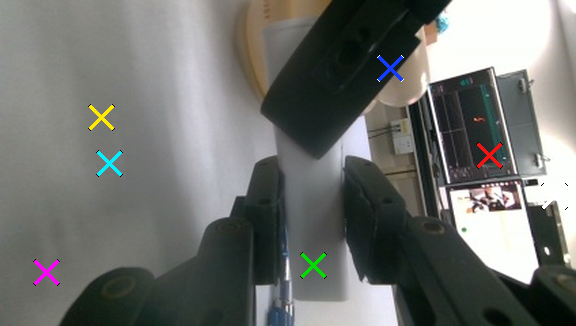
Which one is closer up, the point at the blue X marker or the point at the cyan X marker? the point at the blue X marker
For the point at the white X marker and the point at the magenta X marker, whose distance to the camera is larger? the point at the white X marker
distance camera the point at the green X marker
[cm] 9.5 centimeters
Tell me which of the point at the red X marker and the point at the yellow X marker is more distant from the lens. the point at the red X marker
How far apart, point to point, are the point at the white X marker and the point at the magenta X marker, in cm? 486.9 centimeters
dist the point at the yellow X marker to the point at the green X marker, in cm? 8.4 centimeters
